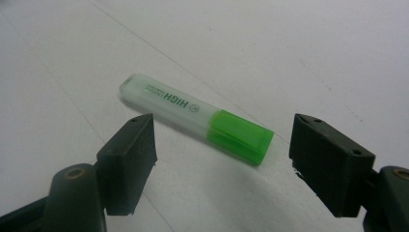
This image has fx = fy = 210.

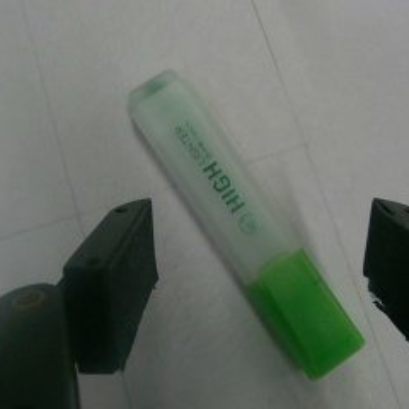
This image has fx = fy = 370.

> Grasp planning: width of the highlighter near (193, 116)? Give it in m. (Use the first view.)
0.025 m
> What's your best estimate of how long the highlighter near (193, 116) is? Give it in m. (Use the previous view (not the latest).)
0.118 m
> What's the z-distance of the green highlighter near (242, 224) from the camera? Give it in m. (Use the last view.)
0.128 m
